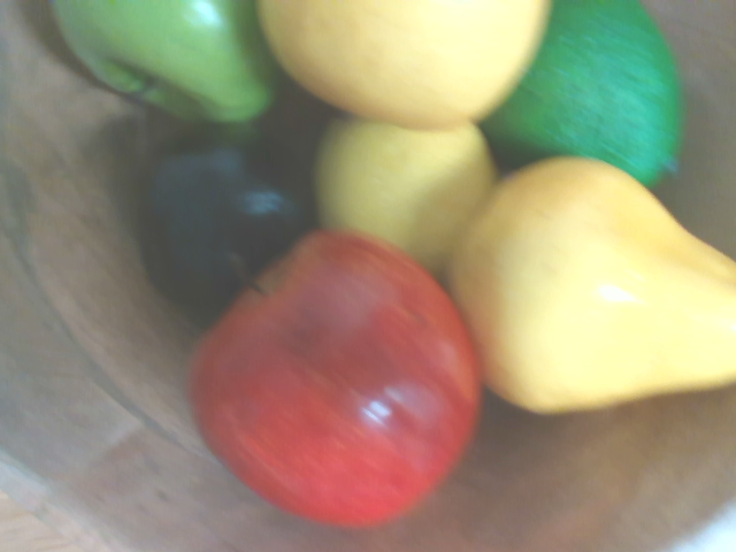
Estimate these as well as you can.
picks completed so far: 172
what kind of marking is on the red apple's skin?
faint streaks
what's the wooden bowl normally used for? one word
holding
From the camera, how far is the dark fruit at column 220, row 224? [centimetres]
about 22.0 centimetres
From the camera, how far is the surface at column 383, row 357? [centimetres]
about 17.4 centimetres
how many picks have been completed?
172 picks have been completed so far.
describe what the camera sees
A blurry close-up of a wooden bowl holding a red apple, a yellow pear and several other green, yellow and dark fruits.
